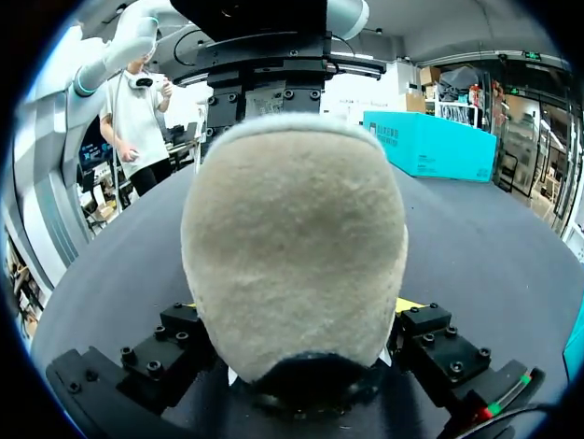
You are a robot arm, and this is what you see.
- Range to point [374, 259]?
- 0.049 metres
- Range to point [175, 106]?
- 2.754 metres
- Range to point [400, 177]?
- 0.349 metres
- Range to point [236, 94]?
- 0.094 metres
